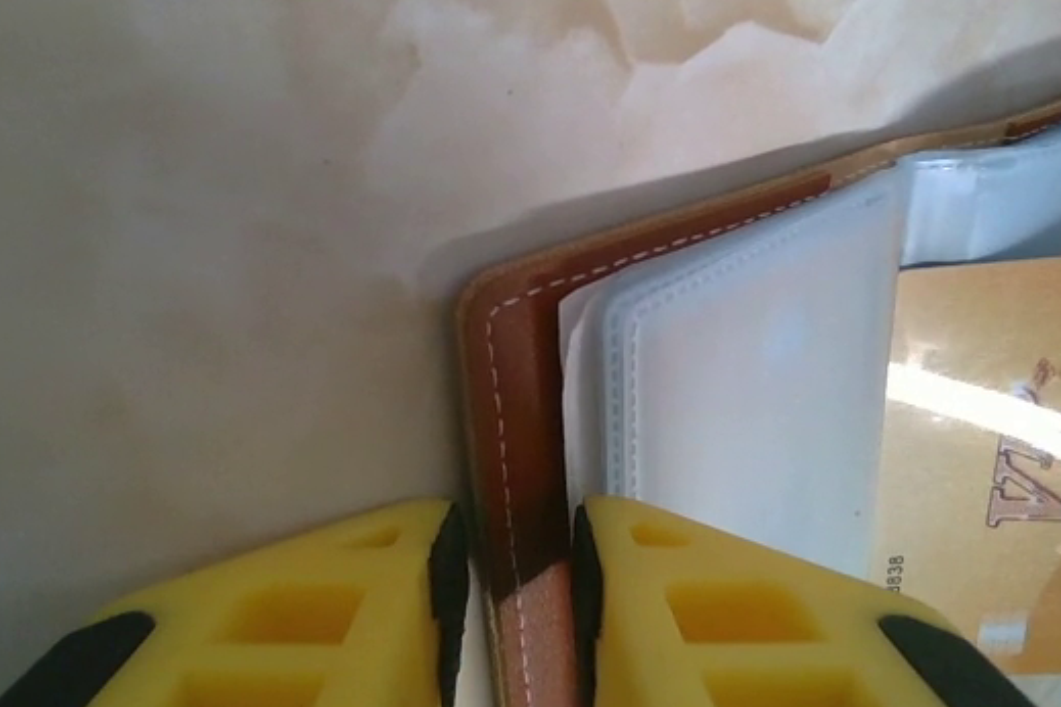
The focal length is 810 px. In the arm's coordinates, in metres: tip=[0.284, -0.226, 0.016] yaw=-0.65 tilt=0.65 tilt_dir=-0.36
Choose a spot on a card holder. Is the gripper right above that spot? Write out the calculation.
Card holder: pixel (501, 354)
Spot straight below the gripper: (516, 531)
Offset right in the image ≈ -0.004 m
Offset up in the image ≈ 0.025 m
Image right, in the arm's axes = (cos(yaw), sin(yaw)) = (cos(-0.65), sin(-0.65)) = (0.796, -0.605)
Image up, in the arm's axes = (-sin(yaw), cos(yaw)) = (0.605, 0.796)
Move = offset right * image right + offset up * image up = -0.004 * (0.796, -0.605) + 0.025 * (0.605, 0.796) = (0.012, 0.022) m
Target = tip + move = (0.284, -0.226) + (0.012, 0.022) = (0.296, -0.204) m
Length of the move = sqrt(0.012^2 + 0.022^2) = 0.025 m
Lined up (within 0.02 m)? 0.025 >= 0.02, so no
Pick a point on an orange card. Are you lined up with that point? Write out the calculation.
Orange card: pixel (1012, 456)
Spot straight below the gripper: (516, 531)
Offset right in the image ≈ 0.089 m
Offset up in the image ≈ -0.013 m, after correcting for the viewing angle (in raw pixels, the point is above the landing spot)
Image right, in the arm's axes = (cos(yaw), sin(yaw)) = (cos(-0.65), sin(-0.65)) = (0.796, -0.605)
Image up, in the arm's axes = (-sin(yaw), cos(yaw)) = (0.605, 0.796)
Move = offset right * image right + offset up * image up = 0.089 * (0.796, -0.605) + (-0.013) * (0.605, 0.796) = (0.063, -0.064) m
Target = tip + move = (0.284, -0.226) + (0.063, -0.064) = (0.347, -0.290) m
Length of the move = sqrt(0.063^2 + (-0.064)^2) = 0.090 m
Lined up (within 0.02 m)? 0.090 >= 0.02, so no
